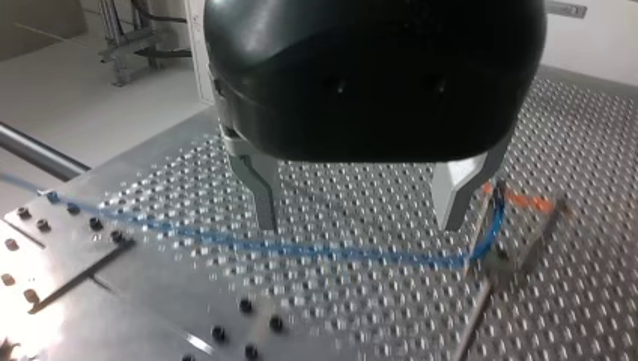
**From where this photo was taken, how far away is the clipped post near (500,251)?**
Approximately 42 centimeters.

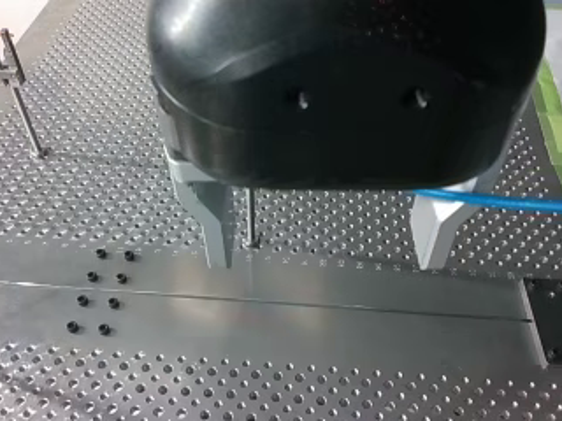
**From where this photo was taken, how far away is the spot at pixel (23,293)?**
Approximately 54 centimeters.

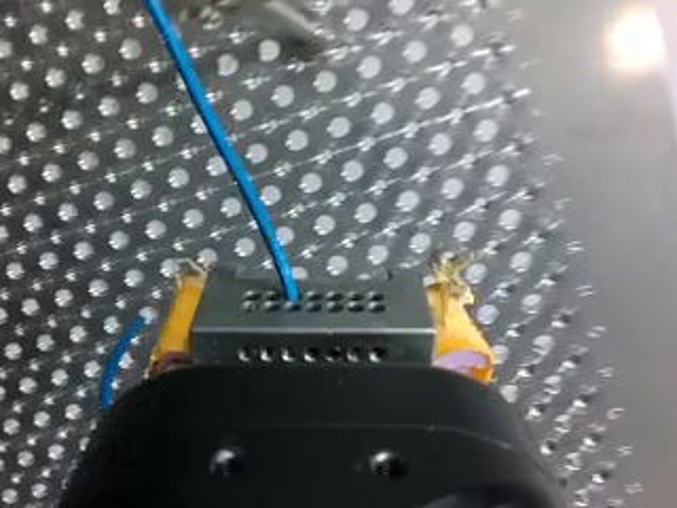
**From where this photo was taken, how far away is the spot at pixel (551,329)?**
Approximately 32 centimeters.

